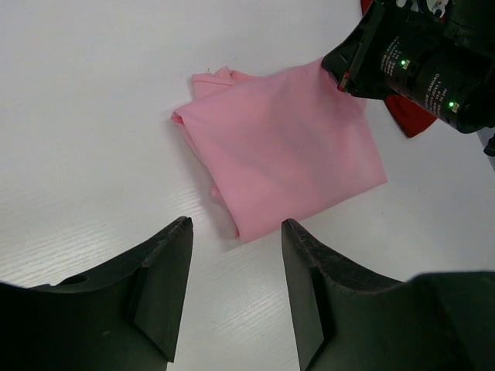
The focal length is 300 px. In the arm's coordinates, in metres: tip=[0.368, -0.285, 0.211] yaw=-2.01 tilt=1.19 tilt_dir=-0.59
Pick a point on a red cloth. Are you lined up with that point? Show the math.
Red cloth: pixel (411, 117)
Spot straight below the gripper: (181, 250)
Error right in the picture ≈ 0.353 m
Error up in the picture ≈ 0.215 m
Picture right, in the arm's axes = (cos(yaw), sin(yaw)) = (cos(-2.01), sin(-2.01)) = (-0.425, -0.905)
Picture up, in the arm's axes = (-sin(yaw), cos(yaw)) = (0.905, -0.425)
Move = error right * picture right + error up * picture up = 0.353 * (-0.425, -0.905) + 0.215 * (0.905, -0.425) = (0.045, -0.411) m
Goal = tip + move = (0.368, -0.285) + (0.045, -0.411) = (0.413, -0.696) m
Length of the move = sqrt(0.045^2 + (-0.411)^2) = 0.413 m
Lined up (within 0.02 m)? 0.413 >= 0.02, so no
